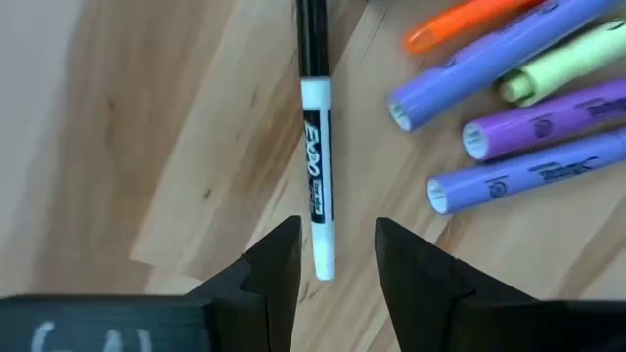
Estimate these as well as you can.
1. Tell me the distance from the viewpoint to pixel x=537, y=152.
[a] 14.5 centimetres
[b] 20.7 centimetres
a
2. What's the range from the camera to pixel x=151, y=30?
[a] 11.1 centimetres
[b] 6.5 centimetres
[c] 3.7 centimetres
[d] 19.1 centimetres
a
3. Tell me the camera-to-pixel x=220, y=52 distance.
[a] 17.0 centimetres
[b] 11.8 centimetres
b
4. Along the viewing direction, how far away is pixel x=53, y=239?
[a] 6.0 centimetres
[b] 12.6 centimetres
b
